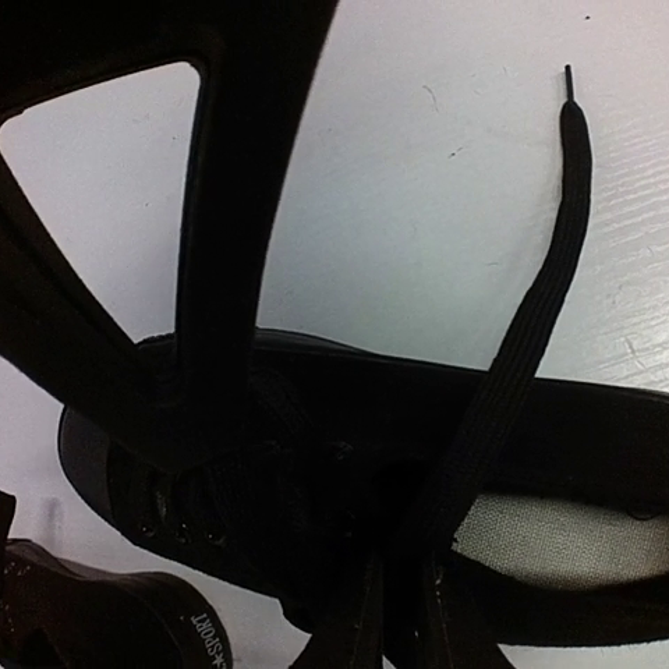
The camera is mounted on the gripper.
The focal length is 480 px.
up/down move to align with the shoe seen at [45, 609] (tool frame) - 79 mm down
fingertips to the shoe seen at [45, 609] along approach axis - 7 mm
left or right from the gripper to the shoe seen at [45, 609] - left
